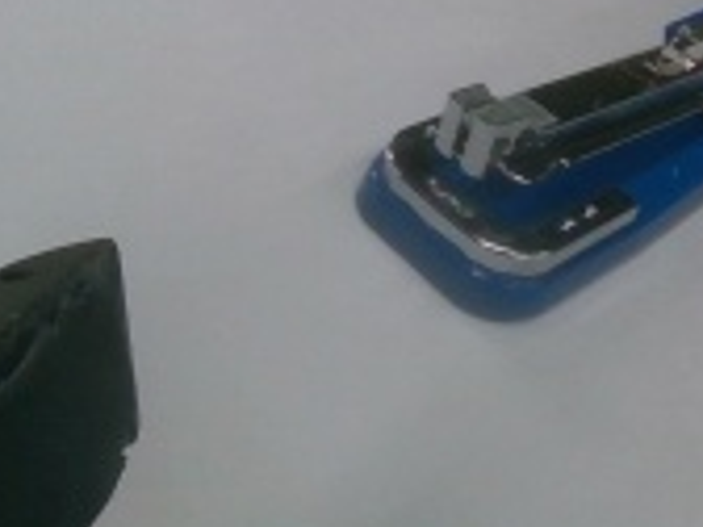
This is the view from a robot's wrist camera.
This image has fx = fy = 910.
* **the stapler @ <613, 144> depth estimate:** 8.8 inches.
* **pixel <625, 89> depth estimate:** 9.0 inches.
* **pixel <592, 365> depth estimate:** 7.9 inches.
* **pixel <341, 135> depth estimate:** 9.7 inches.
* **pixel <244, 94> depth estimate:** 10.1 inches.
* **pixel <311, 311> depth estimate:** 8.0 inches.
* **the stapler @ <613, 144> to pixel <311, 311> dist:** 3.4 inches.
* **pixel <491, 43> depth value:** 11.6 inches.
